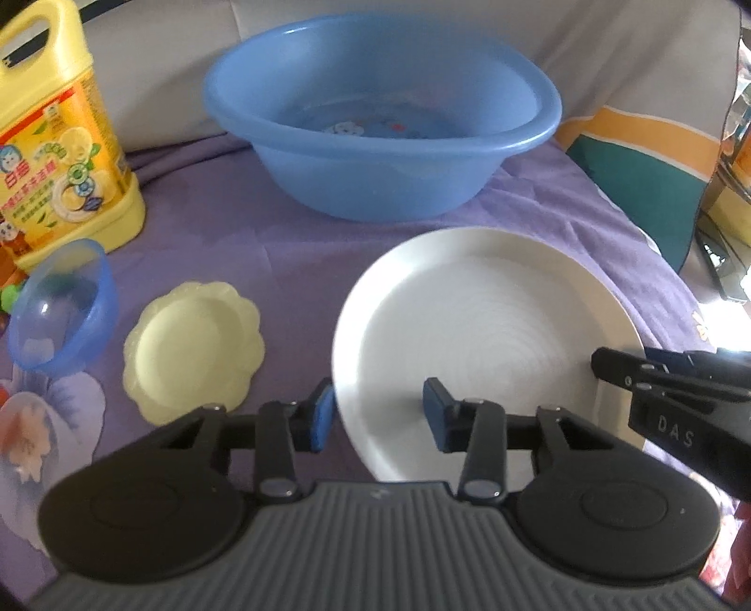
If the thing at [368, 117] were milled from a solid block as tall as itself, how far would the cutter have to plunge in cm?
9.6
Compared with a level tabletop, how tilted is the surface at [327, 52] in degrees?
79
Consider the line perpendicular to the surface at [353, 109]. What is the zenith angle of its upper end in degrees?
12
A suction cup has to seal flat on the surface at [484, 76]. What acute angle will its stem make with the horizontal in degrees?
16
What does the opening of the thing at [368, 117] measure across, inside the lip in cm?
24.7
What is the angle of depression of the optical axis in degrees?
58
